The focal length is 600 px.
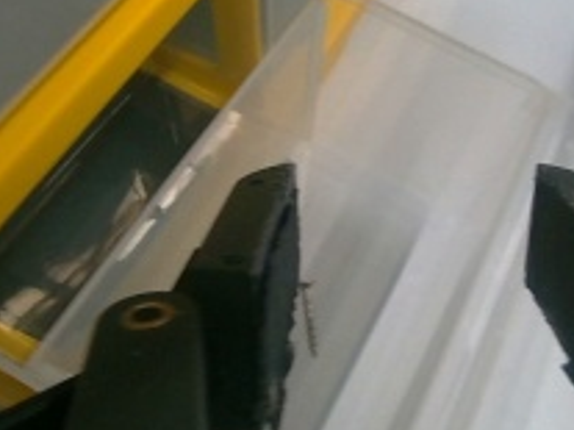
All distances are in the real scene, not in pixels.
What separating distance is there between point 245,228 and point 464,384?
0.204 feet

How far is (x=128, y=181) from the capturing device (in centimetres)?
22.2

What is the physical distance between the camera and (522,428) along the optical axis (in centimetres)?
21.1

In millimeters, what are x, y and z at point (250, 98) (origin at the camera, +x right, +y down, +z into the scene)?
(-9, -31, 159)

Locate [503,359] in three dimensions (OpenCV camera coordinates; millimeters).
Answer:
(81, 54, 221)

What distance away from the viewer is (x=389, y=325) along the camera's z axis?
22.7cm

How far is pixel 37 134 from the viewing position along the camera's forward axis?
0.398 ft

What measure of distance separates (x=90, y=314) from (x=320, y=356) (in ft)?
0.36

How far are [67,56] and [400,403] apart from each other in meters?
0.16

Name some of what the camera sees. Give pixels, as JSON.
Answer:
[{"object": "small screw", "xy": [306, 314]}]

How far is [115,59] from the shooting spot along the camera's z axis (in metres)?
0.13

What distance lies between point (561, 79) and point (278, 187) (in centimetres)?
23.7

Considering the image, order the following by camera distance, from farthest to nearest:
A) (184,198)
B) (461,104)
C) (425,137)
(425,137) > (461,104) > (184,198)

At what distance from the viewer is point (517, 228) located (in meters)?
0.13

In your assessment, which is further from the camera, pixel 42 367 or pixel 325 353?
pixel 325 353

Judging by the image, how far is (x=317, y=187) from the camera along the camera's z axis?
25.2 cm

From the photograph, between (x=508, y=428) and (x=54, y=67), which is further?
(x=508, y=428)

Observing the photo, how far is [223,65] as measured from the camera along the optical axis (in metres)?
0.22
